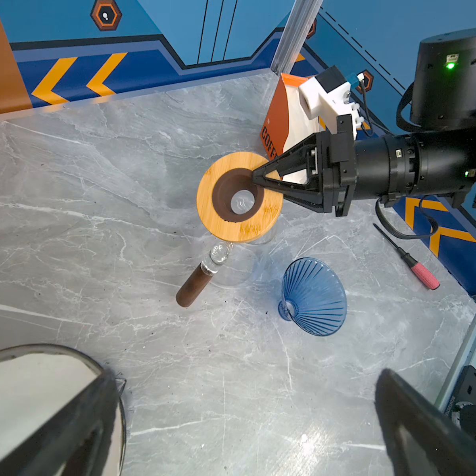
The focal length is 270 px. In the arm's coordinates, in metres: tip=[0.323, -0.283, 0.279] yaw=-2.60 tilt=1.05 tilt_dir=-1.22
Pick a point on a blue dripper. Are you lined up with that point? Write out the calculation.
Blue dripper: at (313, 296)
Spot straight below the gripper: (170, 404)
Gap right in the picture ≈ 0.170 m
Gap up in the picture ≈ 0.118 m
Picture right, in the arm's axes = (cos(yaw), sin(yaw)) = (cos(-2.60), sin(-2.60)) = (-0.857, -0.516)
Picture up, in the arm's axes = (-sin(yaw), cos(yaw)) = (0.516, -0.857)
Move = gap right × picture right + gap up × picture up = 0.170 × (-0.857, -0.516) + 0.118 × (0.516, -0.857) = (-0.085, -0.189) m
Target = tip + move = (0.323, -0.283) + (-0.085, -0.189) = (0.238, -0.472) m
Length of the move = √((-0.085)² + (-0.189)²) = 0.207 m
Lined up (within 0.02 m)? 0.207 ≥ 0.02, so no
